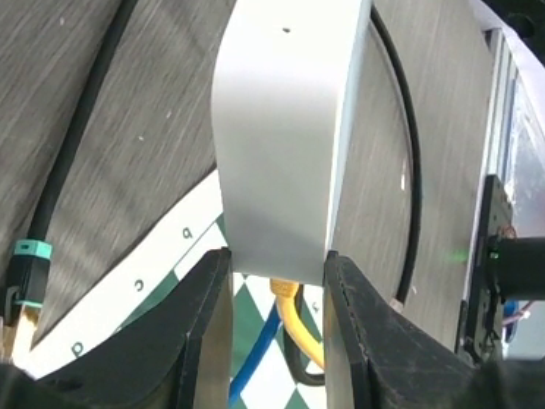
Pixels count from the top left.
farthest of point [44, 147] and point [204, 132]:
Point [204, 132]
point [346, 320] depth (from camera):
97 millimetres
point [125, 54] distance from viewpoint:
271 millimetres
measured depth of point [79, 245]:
246 millimetres
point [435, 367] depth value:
77 millimetres
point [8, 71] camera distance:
226 millimetres
